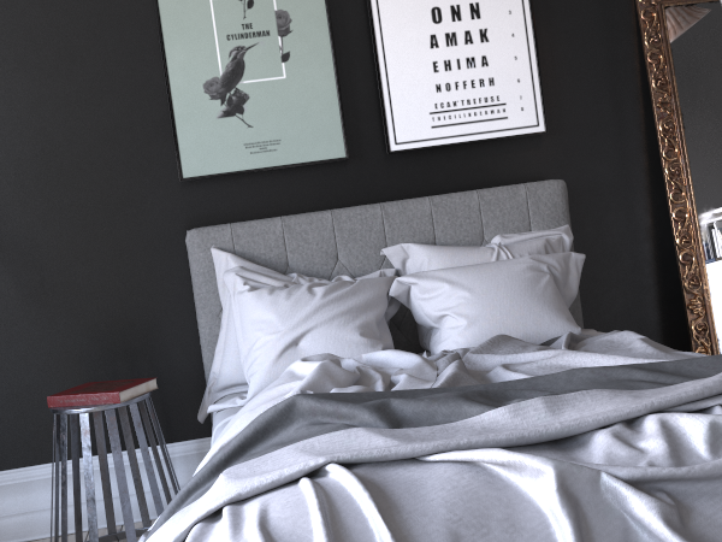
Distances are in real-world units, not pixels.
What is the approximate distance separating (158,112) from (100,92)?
0.27 meters

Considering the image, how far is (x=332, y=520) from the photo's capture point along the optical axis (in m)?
2.45

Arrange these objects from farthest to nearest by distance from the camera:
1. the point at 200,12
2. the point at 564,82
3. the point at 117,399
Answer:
1. the point at 564,82
2. the point at 200,12
3. the point at 117,399

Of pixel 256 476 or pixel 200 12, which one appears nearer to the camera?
pixel 256 476

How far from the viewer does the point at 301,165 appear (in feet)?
16.2

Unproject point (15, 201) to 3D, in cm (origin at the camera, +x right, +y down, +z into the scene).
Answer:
(-156, -31, 481)

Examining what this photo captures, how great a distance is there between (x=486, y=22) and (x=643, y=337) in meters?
1.89

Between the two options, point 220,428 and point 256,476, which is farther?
point 220,428

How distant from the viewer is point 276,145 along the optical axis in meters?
4.91

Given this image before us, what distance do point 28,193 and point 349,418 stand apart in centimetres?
251

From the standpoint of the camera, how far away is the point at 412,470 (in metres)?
2.63

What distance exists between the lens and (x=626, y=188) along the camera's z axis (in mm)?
5221

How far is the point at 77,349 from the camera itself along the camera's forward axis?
4.88 m

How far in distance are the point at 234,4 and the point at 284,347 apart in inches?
65.5

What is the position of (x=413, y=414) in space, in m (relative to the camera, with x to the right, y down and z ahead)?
(0.14, 0.39, 2.92)

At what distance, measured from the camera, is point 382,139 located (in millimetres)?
5031

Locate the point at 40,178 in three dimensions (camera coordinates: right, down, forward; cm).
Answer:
(-145, -42, 482)

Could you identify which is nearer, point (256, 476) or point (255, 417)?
point (256, 476)

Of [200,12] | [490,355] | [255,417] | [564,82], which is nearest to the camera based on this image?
[255,417]

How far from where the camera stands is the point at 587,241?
5.20m

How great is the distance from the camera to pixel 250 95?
4885 millimetres

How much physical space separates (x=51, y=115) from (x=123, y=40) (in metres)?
0.47

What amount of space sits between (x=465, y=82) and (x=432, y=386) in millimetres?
2033
